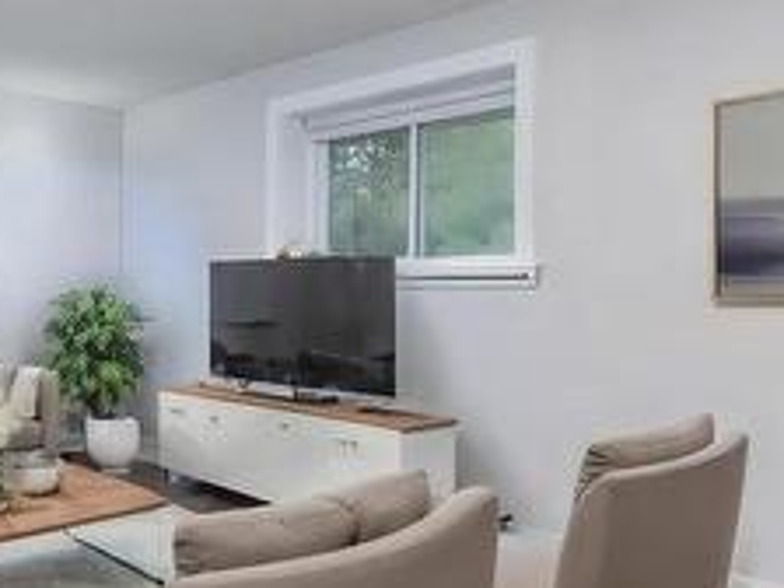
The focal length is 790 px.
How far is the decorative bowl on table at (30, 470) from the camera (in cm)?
298.8
